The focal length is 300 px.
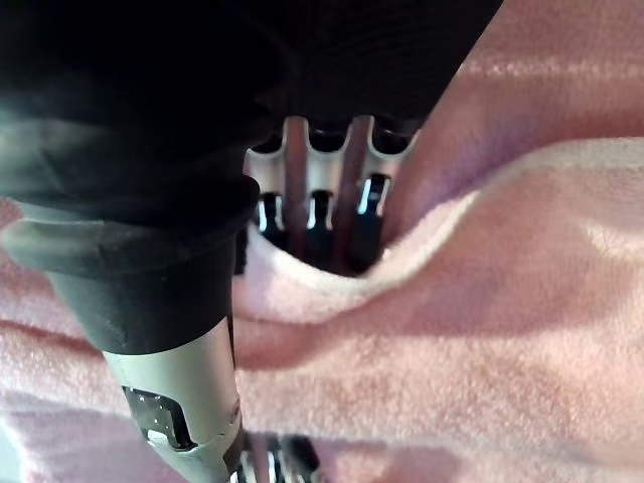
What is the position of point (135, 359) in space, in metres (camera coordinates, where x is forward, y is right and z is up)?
(0.065, -0.038, -0.023)

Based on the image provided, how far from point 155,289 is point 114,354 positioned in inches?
0.70

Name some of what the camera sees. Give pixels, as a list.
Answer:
- towel [483,332]

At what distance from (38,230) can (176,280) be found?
0.078 feet

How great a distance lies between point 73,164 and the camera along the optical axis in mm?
45

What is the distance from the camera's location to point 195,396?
75mm

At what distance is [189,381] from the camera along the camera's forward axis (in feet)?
0.23

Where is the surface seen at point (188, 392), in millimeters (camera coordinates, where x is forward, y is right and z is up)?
(73, -30, -33)

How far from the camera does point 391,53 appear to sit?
6.5cm

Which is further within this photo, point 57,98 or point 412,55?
point 412,55

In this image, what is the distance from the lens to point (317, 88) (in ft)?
0.23

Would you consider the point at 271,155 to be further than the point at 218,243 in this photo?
Yes

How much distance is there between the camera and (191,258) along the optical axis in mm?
61

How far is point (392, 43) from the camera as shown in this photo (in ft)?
0.20

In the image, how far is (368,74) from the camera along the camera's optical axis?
0.228 ft

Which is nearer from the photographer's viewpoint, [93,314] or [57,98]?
[57,98]

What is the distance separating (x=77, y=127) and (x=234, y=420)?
3.26 inches
